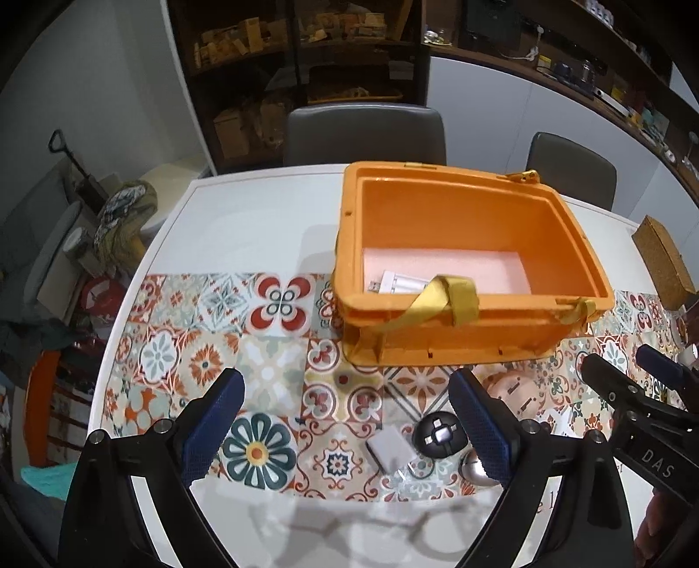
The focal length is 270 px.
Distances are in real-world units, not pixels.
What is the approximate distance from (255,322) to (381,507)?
277mm

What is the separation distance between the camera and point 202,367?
0.311 m

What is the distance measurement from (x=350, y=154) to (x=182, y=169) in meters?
1.075

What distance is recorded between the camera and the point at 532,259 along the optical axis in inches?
12.80

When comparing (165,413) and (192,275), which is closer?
(165,413)

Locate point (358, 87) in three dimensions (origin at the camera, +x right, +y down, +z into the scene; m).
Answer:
(0.049, -0.864, 0.859)

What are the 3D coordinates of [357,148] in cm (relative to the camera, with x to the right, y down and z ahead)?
(2.4, -33.8, 54.6)

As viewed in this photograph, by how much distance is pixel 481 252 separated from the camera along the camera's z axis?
37.3 centimetres

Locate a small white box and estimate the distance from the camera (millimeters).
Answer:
(389, 450), 236 millimeters

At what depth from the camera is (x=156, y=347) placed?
1.073ft

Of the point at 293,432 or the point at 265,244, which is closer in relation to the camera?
the point at 293,432

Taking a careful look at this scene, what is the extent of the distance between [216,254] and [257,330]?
17.4 centimetres

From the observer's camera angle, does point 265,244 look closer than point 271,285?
No

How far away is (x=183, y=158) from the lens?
117.3 cm

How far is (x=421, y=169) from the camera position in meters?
0.276

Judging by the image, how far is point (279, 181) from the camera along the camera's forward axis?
1.689 feet

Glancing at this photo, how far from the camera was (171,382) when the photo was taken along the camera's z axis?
299 mm

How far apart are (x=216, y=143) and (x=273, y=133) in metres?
0.255
